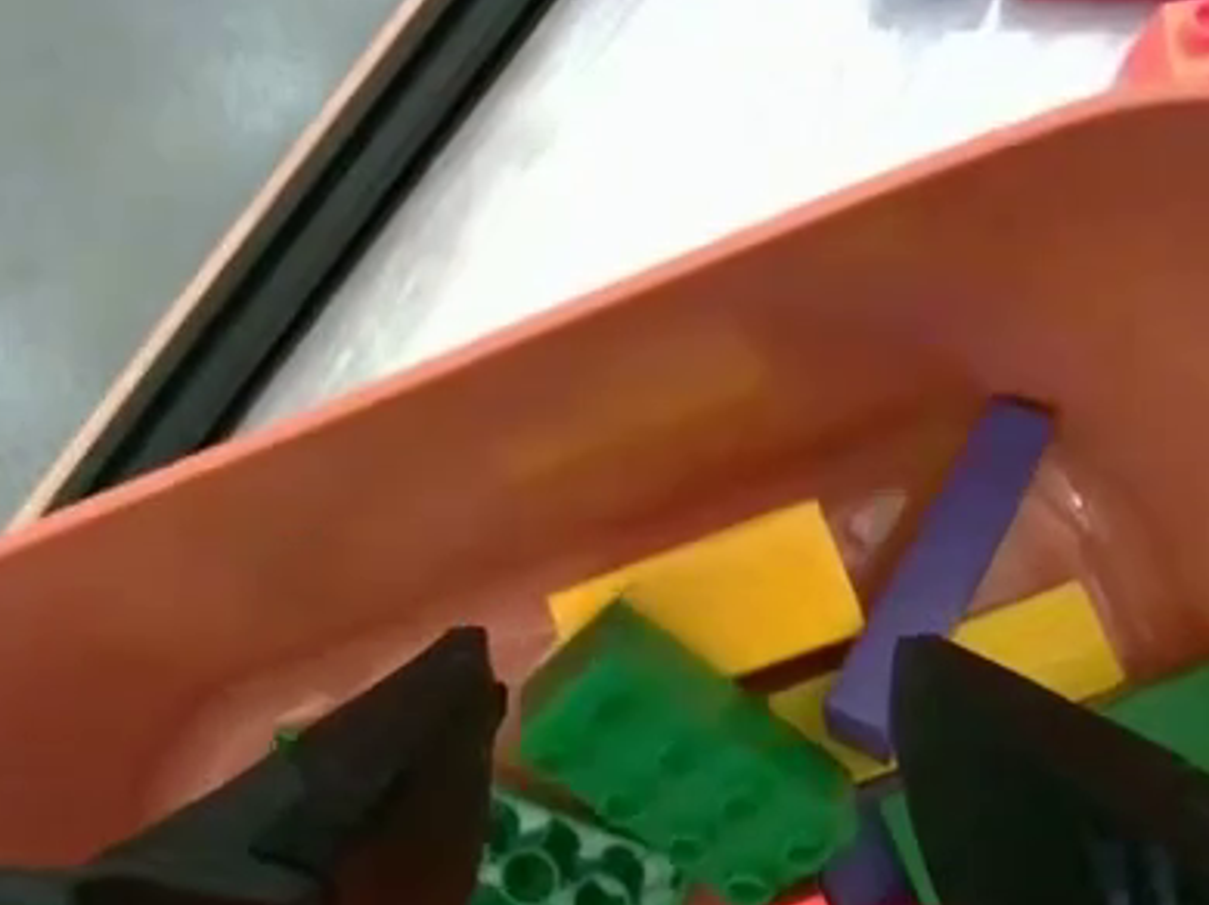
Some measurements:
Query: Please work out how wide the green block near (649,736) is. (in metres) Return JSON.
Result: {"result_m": 0.034}
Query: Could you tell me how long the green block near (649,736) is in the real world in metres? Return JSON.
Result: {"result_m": 0.063}
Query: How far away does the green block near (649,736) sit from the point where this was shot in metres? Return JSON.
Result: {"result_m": 0.185}
